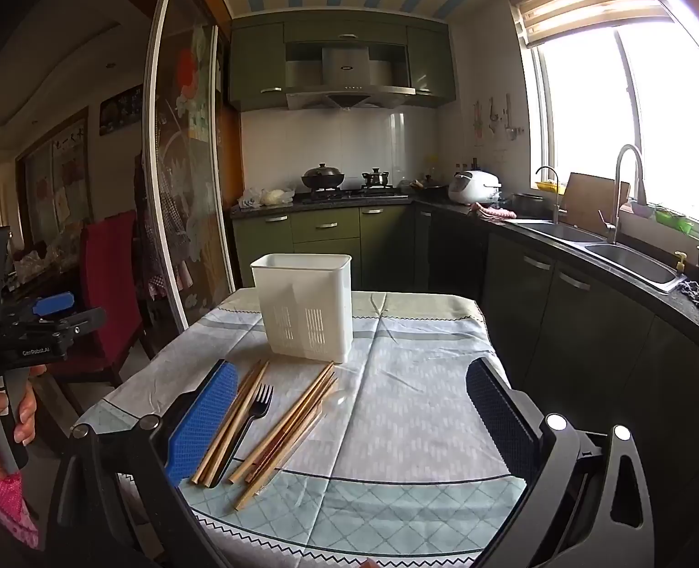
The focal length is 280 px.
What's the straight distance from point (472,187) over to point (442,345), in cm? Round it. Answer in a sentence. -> A string stretched from point (472,187) to point (442,345) would measure 134 centimetres.
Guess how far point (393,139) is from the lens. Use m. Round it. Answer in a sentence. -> Point (393,139) appears at a camera distance of 2.23 metres.
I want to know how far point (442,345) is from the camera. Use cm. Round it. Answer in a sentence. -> Point (442,345) has a depth from the camera of 45 centimetres.
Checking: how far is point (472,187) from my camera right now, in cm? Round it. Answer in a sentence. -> Point (472,187) is at a depth of 147 centimetres.
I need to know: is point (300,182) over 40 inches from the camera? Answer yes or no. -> Yes
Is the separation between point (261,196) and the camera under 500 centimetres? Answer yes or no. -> Yes
